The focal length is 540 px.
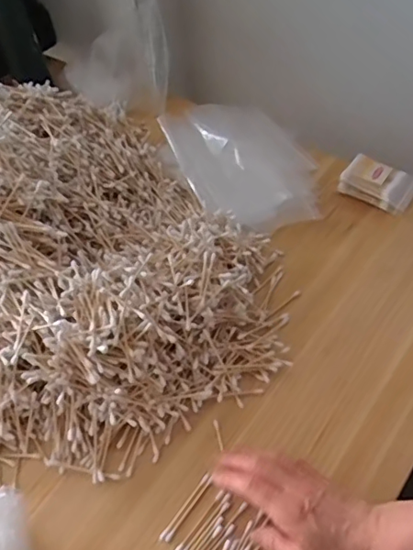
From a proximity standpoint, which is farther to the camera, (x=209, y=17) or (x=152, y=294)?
(x=209, y=17)

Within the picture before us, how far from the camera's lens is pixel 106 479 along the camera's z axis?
49.7cm

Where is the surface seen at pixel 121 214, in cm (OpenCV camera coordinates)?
(-10.1, -7.2, 63.9)

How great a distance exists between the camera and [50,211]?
24.50 inches

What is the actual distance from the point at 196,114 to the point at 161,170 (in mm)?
101

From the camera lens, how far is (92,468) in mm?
502

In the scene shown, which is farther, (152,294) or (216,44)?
(216,44)

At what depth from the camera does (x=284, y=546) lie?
41.2 cm

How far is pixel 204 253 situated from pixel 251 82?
431 mm

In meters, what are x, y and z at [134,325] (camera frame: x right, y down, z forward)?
(-0.068, 0.048, 0.510)

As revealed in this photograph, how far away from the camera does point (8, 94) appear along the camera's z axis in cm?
71.1

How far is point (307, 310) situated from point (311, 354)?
5.6cm

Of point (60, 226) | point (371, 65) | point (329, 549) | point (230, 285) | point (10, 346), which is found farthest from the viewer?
point (371, 65)

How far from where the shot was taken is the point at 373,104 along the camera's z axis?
0.725 m

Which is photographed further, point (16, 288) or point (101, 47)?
point (101, 47)

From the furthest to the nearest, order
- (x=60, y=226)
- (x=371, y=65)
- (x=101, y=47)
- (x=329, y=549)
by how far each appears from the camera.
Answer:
1. (x=101, y=47)
2. (x=371, y=65)
3. (x=60, y=226)
4. (x=329, y=549)

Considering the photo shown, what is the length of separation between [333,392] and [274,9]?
54.9 cm

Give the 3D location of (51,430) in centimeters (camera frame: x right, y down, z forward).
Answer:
(-15.1, 15.2, 52.5)

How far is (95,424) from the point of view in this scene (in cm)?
51.6

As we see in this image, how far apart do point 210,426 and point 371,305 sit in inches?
8.49

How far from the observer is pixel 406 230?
613 mm

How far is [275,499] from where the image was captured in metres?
0.412

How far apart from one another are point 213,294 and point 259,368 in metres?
0.089
